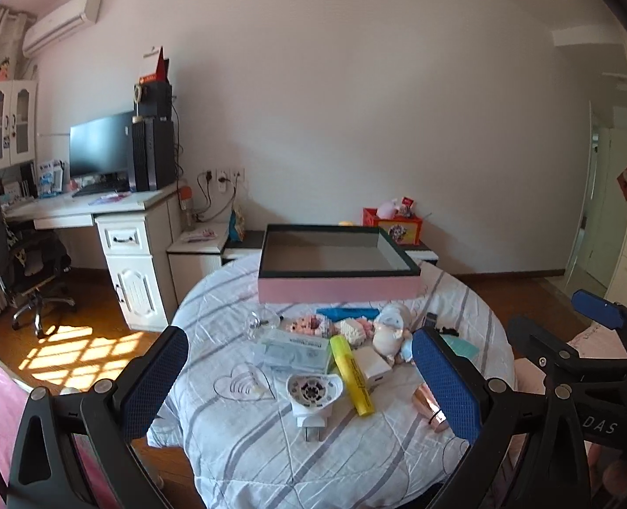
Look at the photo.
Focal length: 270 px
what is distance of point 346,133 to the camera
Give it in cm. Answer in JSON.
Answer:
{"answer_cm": 146}
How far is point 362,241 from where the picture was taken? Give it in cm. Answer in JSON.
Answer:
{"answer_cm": 66}
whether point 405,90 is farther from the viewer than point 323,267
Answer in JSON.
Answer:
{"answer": true}
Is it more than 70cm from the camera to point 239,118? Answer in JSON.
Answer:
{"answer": true}
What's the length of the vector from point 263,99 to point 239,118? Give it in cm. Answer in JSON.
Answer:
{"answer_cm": 17}
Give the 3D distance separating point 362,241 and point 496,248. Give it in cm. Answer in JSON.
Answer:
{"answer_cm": 189}
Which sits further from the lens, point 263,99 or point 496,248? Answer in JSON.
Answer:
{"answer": "point 496,248"}
